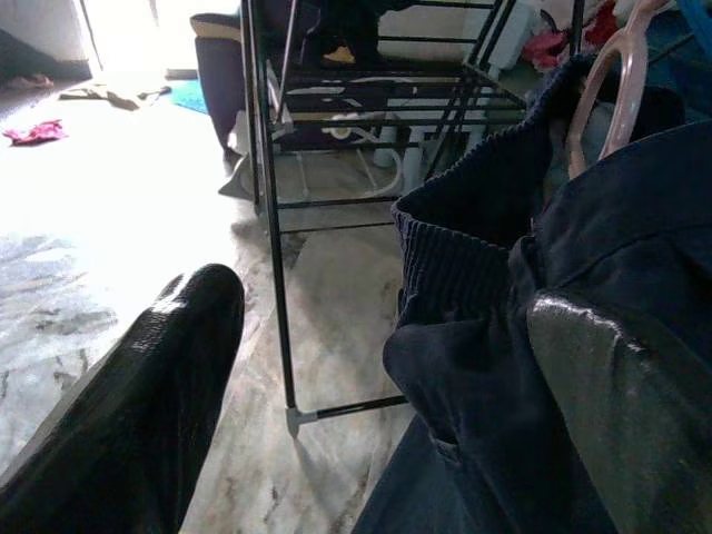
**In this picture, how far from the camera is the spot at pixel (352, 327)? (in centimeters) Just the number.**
106.2

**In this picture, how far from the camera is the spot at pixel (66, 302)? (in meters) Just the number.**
1.048

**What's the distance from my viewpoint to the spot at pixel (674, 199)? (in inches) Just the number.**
4.7

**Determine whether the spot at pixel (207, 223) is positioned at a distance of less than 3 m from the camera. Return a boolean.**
true

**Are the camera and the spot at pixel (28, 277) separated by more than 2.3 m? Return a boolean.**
false

